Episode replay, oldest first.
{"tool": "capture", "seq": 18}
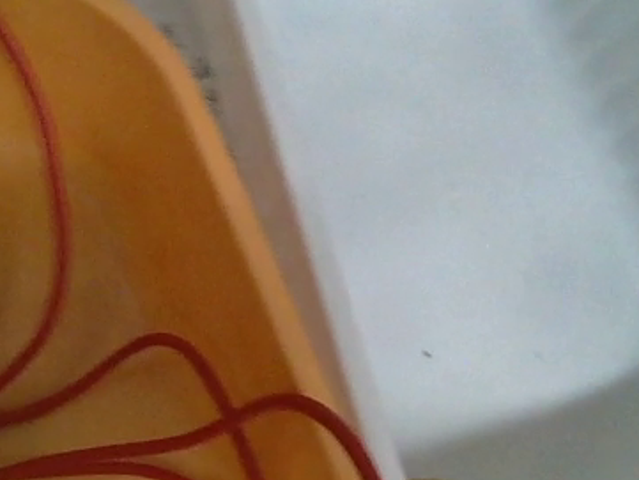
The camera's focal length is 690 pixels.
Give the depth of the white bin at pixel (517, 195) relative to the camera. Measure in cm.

The white bin at pixel (517, 195) sits about 24.1 centimetres away.

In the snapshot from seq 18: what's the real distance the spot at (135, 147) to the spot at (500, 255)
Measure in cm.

approx 12.4 centimetres

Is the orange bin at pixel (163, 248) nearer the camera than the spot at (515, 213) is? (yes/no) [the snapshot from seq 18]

yes

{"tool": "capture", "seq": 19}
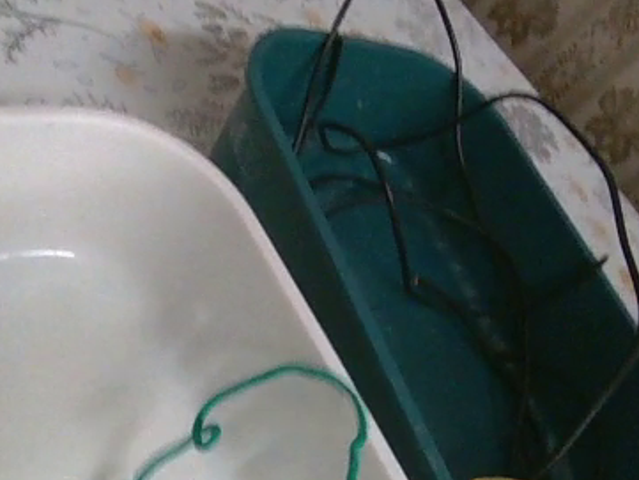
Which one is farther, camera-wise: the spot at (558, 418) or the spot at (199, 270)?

Looks like the spot at (558, 418).

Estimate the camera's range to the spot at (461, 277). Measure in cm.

37.5 centimetres from the camera.

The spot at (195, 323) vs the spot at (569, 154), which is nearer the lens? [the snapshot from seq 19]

I'd say the spot at (195, 323).

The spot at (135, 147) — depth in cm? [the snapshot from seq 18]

Roughly 16.7 centimetres from the viewpoint.

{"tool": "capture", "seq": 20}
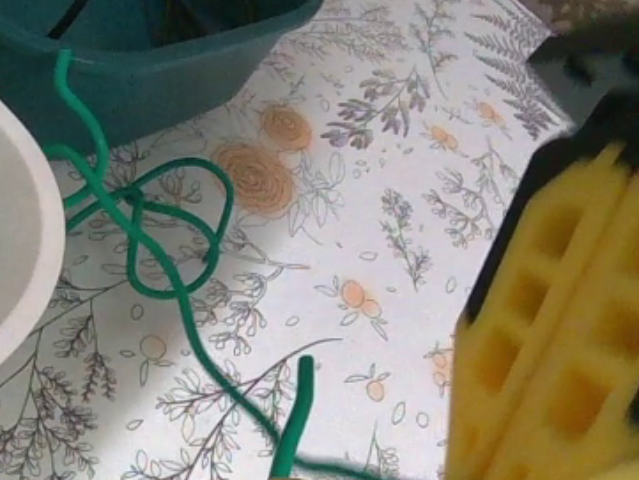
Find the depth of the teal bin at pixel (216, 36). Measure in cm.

It's about 22.6 centimetres away.

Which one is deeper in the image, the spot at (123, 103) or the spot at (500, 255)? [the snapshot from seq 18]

The spot at (500, 255) is farther.

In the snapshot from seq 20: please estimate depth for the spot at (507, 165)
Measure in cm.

40.8 centimetres.

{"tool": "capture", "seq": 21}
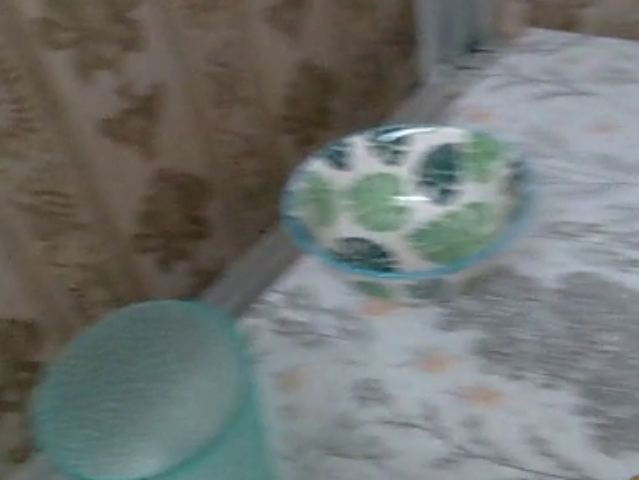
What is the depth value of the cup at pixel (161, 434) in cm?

About 21.1 centimetres.

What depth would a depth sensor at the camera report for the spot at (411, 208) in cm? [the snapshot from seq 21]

The depth is 40.3 centimetres.

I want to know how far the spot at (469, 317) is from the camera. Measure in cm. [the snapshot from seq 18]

Somewhere near 21.8 centimetres.

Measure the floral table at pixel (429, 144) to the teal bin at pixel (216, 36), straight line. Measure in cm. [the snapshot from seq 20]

They're about 18.0 centimetres apart.

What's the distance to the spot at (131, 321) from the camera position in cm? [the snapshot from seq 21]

I'd estimate 25.0 centimetres.

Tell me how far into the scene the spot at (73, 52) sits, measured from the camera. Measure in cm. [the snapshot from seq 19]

The spot at (73, 52) sits about 31.7 centimetres away.

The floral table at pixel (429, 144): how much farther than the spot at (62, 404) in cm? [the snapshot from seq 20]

About 17.9 centimetres.

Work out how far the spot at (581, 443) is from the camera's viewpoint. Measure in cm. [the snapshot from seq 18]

Looks like 21.5 centimetres.

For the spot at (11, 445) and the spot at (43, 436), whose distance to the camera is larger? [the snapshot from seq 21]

That's the spot at (11, 445).

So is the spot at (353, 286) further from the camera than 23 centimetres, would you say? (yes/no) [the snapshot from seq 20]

yes

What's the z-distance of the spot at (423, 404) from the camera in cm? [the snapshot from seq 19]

The spot at (423, 404) sits about 31.2 centimetres away.

